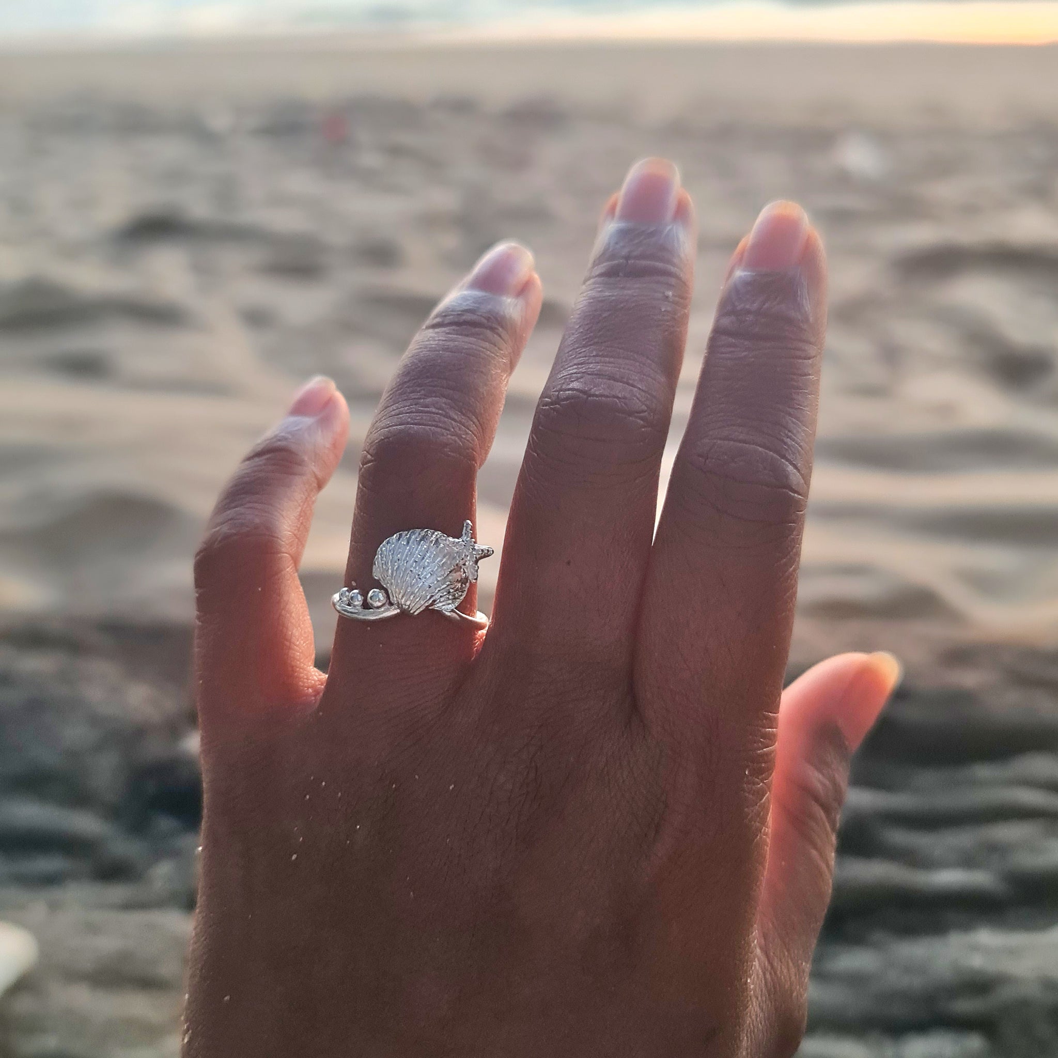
Between the silver ring and the spot at pixel (1042, 671), the one that lies farther from the camera is the spot at pixel (1042, 671).
In camera coordinates, the spot at pixel (646, 843) has a depth of 18.5 cm.
In this image, the depth of the spot at pixel (4, 814) is roughly 24.0 cm.
The spot at pixel (991, 707) appears at a camera distance of 25.4 cm.
The direct distance between the silver ring near (418, 577) and the spot at pixel (991, 707) works out to 11.7 cm.
